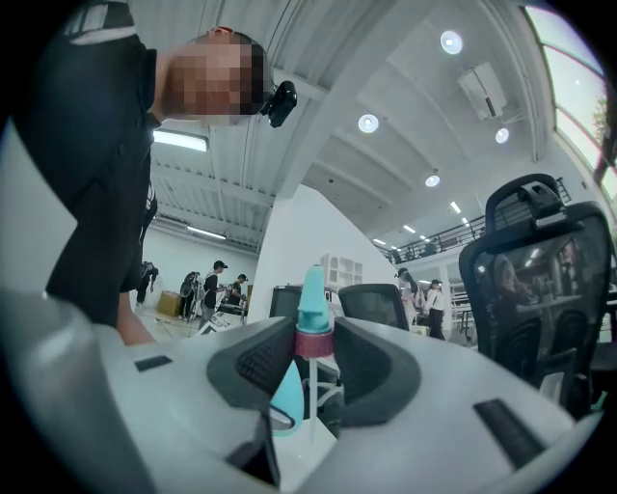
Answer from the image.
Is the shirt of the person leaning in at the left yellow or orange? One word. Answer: Black
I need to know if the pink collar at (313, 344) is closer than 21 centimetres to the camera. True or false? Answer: True.
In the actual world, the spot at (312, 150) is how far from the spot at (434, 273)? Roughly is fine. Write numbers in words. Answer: Five hundred seventy-one centimetres.
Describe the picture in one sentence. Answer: A fisheye view from a gripper shows its dark jaws around a teal object with a pink band, with a person leaning in at the left and office chairs and other people in a large white room behind.
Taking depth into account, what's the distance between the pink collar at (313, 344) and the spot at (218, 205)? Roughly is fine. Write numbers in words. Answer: Three hundred seventy-nine centimetres.
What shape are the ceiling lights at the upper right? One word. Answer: Round
